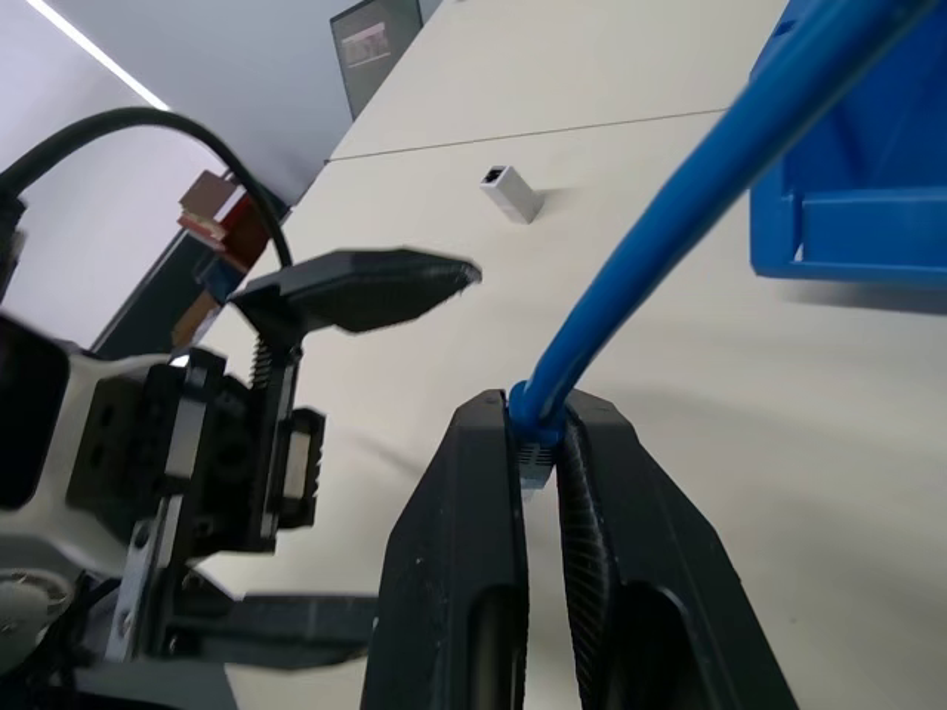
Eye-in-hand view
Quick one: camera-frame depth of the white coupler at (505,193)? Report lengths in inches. 13.0 inches
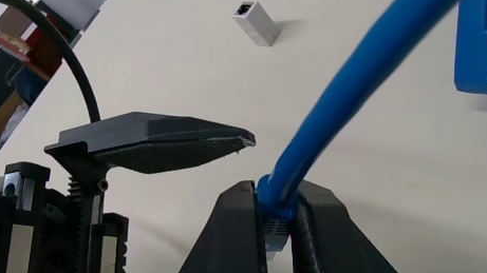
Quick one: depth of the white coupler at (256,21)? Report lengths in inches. 12.4 inches
